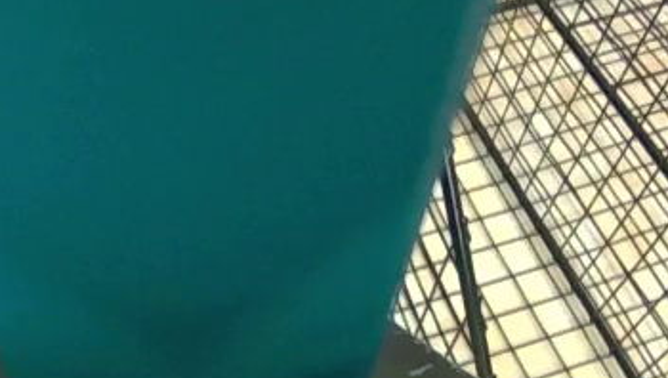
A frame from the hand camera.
For the teal folder at (151, 18) versus the spot at pixel (520, 356), the deeper object is the spot at pixel (520, 356).
The camera is separated from the spot at pixel (636, 302) by 34.5 cm.
The estimated depth of the spot at pixel (273, 251) from the camera is 5.7 cm.
